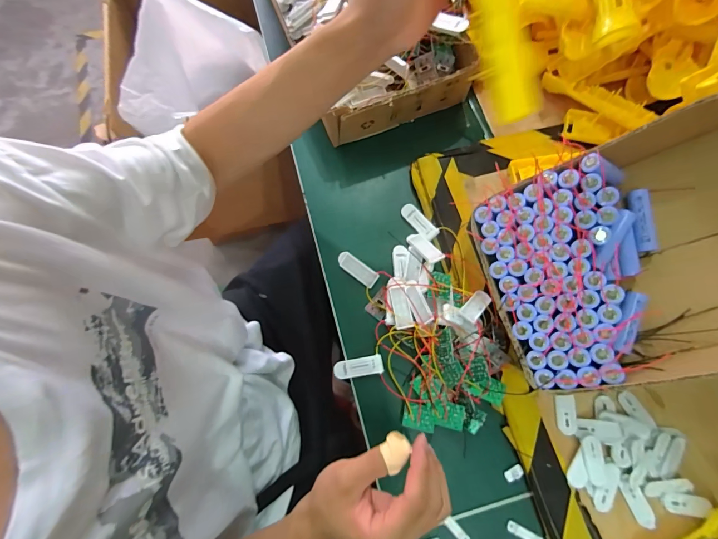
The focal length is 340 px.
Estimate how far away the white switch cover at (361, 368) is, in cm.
40.2
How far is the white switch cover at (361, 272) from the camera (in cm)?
43.3
